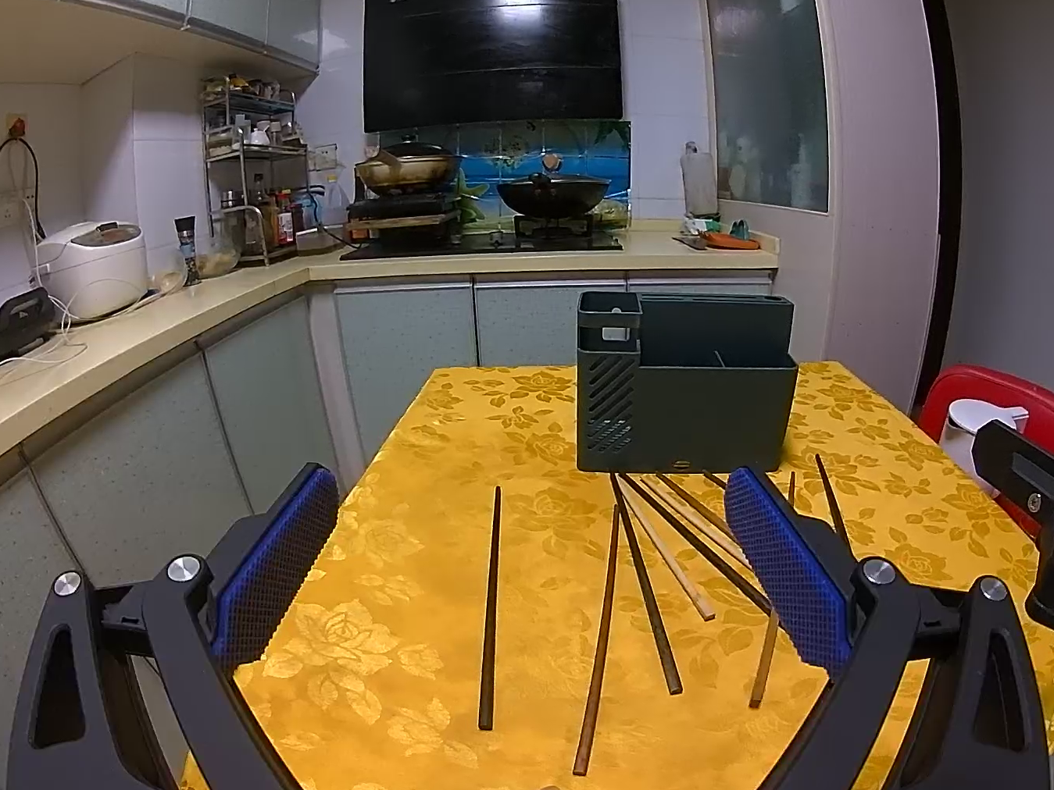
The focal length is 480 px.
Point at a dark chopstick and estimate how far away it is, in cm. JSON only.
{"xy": [639, 563], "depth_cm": 33.0}
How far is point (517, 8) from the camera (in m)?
1.286
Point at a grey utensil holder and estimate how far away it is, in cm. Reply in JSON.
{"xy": [687, 383], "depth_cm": 41.2}
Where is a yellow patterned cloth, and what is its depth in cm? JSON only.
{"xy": [362, 690], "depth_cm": 22.2}
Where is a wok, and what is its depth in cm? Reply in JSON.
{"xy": [539, 197], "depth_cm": 121.8}
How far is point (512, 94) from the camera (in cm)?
138.3
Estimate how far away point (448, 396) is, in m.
0.641
